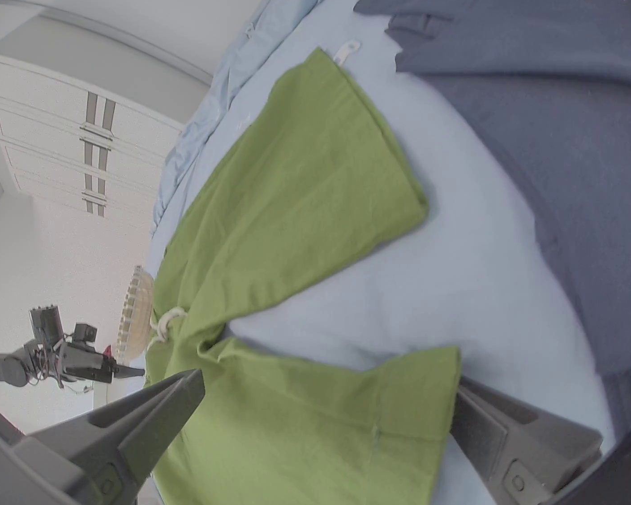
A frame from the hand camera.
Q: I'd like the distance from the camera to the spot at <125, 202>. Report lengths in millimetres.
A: 1636 millimetres
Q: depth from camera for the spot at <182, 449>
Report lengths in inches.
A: 6.9 inches
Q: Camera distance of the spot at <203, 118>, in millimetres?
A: 590 millimetres
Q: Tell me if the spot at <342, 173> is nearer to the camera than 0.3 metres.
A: yep
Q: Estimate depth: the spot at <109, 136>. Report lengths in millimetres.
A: 1043 millimetres
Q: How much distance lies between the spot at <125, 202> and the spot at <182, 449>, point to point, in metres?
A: 2.205 metres
